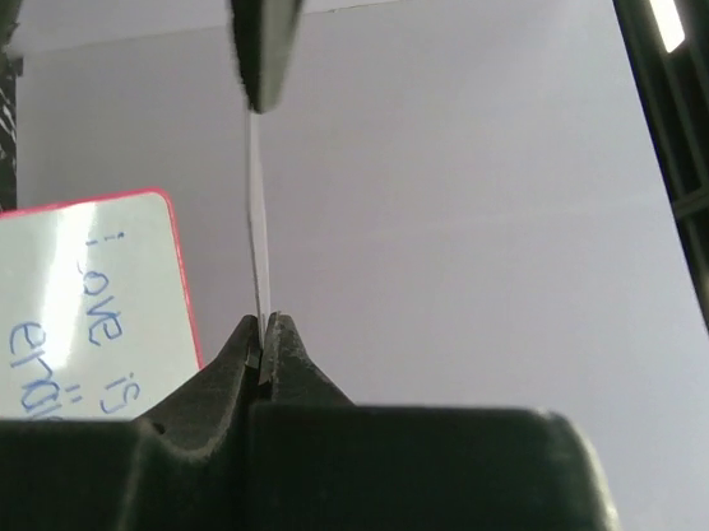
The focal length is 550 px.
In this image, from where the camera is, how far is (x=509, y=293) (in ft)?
2.717

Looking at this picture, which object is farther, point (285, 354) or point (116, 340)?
point (116, 340)

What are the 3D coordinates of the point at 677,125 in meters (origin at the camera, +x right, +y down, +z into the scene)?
(1.747, -0.765, 3.187)

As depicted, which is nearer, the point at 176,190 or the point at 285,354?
the point at 285,354

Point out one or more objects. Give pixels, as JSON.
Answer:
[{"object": "thin white credit card", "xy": [258, 228]}]

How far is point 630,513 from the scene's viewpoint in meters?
0.791

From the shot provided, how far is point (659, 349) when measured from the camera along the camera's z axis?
84.1 cm

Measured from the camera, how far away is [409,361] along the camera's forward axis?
79.3 cm

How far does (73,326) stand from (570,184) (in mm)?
723

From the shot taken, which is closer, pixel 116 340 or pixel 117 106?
pixel 116 340

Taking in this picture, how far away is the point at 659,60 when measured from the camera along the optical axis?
3.234 metres

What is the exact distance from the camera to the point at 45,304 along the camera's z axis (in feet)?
1.815

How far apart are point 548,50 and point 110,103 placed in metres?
0.699

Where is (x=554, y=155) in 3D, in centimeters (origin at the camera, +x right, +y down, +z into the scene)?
(30.1, -16.8, 87.7)

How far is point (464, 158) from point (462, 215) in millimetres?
91

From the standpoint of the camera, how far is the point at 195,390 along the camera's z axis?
0.088 metres

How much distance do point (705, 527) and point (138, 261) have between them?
0.827m

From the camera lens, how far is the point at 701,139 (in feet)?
10.121
